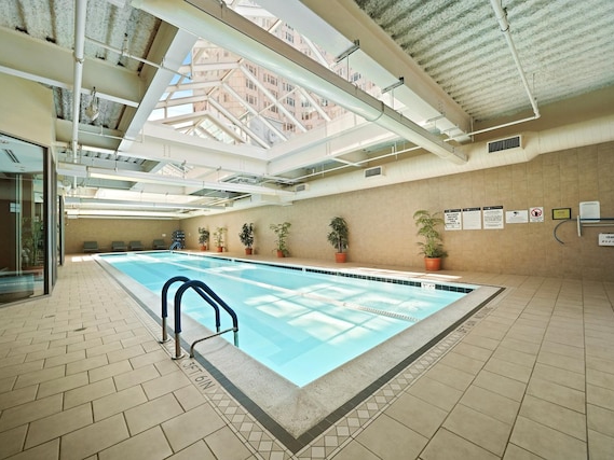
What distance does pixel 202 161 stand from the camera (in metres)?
6.08

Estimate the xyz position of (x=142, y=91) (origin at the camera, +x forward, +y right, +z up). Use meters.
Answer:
(3.36, -2.07, 1.76)

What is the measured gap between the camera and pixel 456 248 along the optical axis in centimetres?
621

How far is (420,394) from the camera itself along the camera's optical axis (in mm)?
1572

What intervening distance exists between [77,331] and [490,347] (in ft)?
13.1

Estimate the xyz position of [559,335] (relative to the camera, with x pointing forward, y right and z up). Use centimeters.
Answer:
(236, 226, -94)

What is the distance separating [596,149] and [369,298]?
463 centimetres

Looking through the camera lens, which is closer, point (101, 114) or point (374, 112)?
point (374, 112)

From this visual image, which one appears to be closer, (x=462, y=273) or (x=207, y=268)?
(x=462, y=273)

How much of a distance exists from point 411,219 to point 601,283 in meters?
3.53

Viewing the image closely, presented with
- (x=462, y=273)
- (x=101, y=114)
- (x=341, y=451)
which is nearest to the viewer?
(x=341, y=451)

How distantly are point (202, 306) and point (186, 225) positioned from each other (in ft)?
54.3

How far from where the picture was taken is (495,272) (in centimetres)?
561

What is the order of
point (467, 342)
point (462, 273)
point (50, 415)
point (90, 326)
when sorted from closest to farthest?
1. point (50, 415)
2. point (467, 342)
3. point (90, 326)
4. point (462, 273)

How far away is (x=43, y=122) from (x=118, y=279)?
3374 mm

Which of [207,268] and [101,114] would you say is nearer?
[101,114]

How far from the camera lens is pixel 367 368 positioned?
6.14 ft

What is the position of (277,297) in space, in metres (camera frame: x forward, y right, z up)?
(5.24, -0.58, -1.34)

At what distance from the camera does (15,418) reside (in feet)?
4.81

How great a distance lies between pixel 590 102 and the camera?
174 inches

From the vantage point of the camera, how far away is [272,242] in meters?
11.8

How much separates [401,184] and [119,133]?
6425 millimetres

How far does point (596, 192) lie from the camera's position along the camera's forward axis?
4.52 meters
